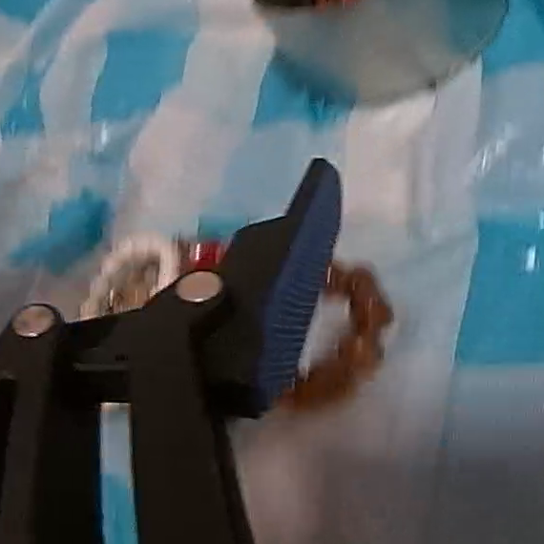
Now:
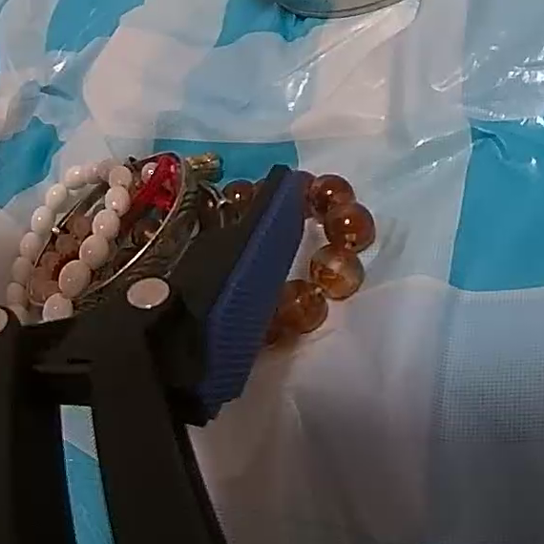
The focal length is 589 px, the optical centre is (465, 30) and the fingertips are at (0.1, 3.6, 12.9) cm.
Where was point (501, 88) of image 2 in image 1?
[507, 184]
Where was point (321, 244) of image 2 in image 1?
[347, 328]
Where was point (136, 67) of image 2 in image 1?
[178, 145]
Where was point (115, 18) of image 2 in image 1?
[156, 93]
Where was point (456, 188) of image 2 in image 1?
[464, 275]
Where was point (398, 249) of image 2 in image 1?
[413, 329]
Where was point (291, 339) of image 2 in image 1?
[316, 403]
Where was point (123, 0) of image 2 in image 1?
[163, 75]
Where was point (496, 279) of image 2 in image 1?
[496, 354]
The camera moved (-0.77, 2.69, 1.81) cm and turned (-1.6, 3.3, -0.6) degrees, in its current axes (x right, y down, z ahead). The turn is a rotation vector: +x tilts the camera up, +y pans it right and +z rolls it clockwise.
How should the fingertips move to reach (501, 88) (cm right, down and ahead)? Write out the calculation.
Match in image 1: (507, 184)
Lens distortion: small
Corrected for the turn = (507, 184) rotated by (1.6, -3.3, 0.6) degrees = (471, 166)
Parallax in y = 166 - 88 = 78 px
Pixels from centre = 166 - 30 = 136 px
Depth = (focal length · move down - pixels from centre · move ahead) / parallax = (589 · 2.69 - 136 · 1.81) / 78 = (1584.41 - 246.16) / 78 = 1338.25 / 78 = 17.2 cm
Right of the camera = (x - centre x) · depth / focal length = (501 - 465) · 17.2 / 589 = 1.1 cm
Down from the camera = (y - centre y) · depth / focal length = (88 - 30) · 17.2 / 589 = 1.7 cm
From the fingertips = (right, down, depth) - fingertips = (1.1, 1.7, 17.2) - (0.1, 3.6, 12.9) = (1.0, -1.9, 4.3) cm
If I closed now, would that point be between the fingertips? no
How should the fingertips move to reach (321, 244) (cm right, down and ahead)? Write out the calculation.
Match in image 1: (347, 328)
Lens distortion: too large to triangulate
Depth ≈ 13.3 cm
Right of the camera ≈ -3.5 cm
Down from the camera ≈ 5.2 cm
From the fingertips = (right, down, depth) - fingertips = (-3.5, 5.2, 13.3) - (0.1, 3.6, 12.9) = (-3.6, 1.6, 0.4) cm
If I closed now, would that point be between the fingertips? maybe
